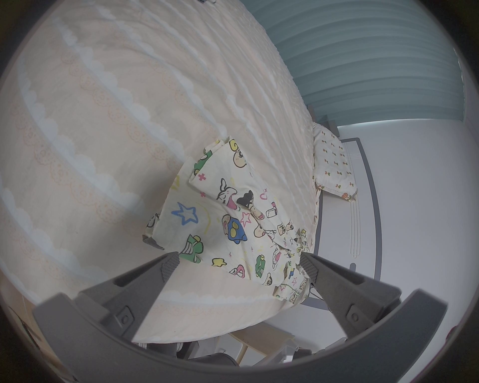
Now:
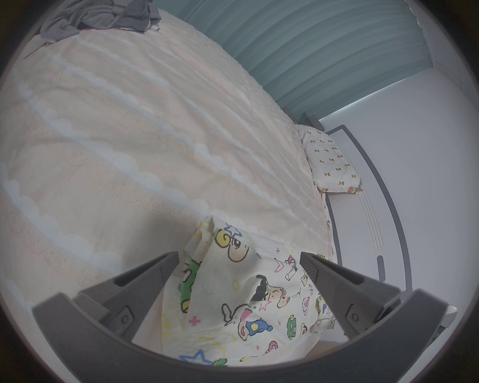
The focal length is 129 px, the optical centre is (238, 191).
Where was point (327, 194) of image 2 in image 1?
[322, 192]
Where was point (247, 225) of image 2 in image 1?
[248, 160]
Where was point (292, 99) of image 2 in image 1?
[318, 99]
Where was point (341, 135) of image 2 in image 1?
[353, 146]
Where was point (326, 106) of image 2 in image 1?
[348, 116]
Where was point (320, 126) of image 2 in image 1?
[337, 132]
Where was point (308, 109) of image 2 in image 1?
[331, 113]
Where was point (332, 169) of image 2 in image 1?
[333, 171]
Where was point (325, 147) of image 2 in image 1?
[334, 151]
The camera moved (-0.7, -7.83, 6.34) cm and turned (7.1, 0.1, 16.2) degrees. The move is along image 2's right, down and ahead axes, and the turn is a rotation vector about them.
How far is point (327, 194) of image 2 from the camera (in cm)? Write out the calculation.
Same point in image 1: (322, 192)
Lens distortion: too large to triangulate
Depth: about 87.8 cm
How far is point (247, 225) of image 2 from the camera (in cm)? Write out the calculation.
Same point in image 1: (248, 160)
Lens distortion: small
Without the rotation = (248, 160) rotated by (-7.1, -0.1, -16.2) degrees = (241, 175)
Disparity in y = 175 - 225 = -50 px
Pixels from centre = 175 - 191 = -16 px
Depth = (focal length * move down - pixels from centre * move ahead) / disparity = (129 * (-7.83) - (-16) * 6.34) / (-50) = (-1010.07 - (-101.44)) / (-50) = -908.63 / (-50) = 18.2 cm
